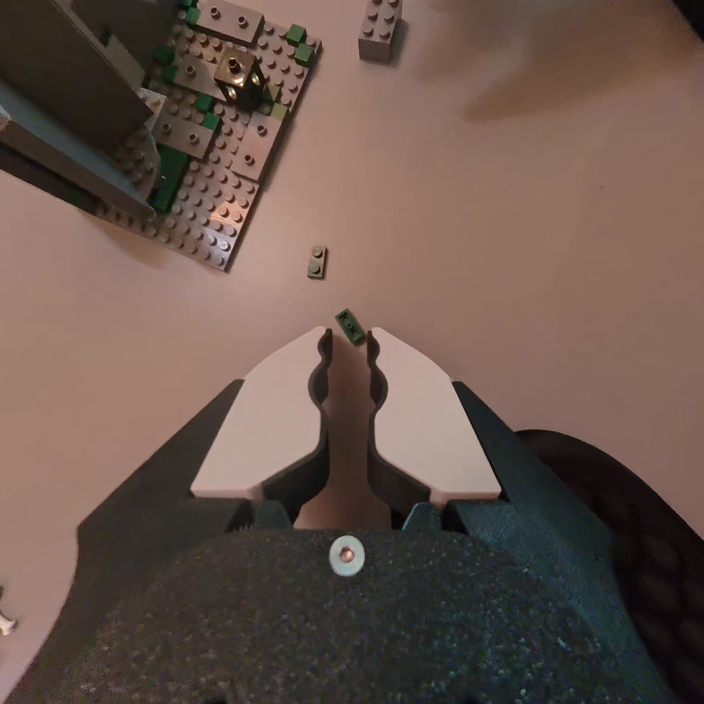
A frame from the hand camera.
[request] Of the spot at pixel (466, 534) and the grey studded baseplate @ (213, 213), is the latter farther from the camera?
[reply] Yes
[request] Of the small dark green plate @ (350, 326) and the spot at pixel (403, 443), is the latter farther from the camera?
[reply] No
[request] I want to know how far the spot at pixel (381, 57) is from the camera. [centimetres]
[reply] 14.9 centimetres
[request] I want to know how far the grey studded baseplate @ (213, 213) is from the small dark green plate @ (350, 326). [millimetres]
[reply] 94 millimetres
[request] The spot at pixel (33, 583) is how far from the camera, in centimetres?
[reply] 16.0 centimetres
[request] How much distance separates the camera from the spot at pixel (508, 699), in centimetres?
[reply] 3.6 centimetres
